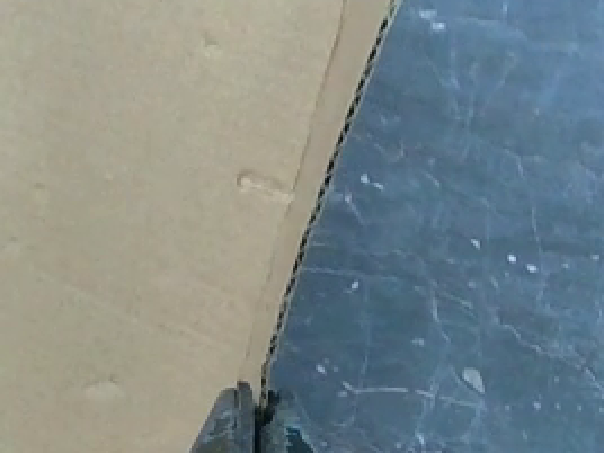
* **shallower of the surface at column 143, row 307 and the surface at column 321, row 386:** surface at column 143, row 307
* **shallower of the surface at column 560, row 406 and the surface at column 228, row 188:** surface at column 228, row 188
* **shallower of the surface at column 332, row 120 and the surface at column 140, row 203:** surface at column 332, row 120
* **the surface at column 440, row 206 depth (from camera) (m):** 0.323
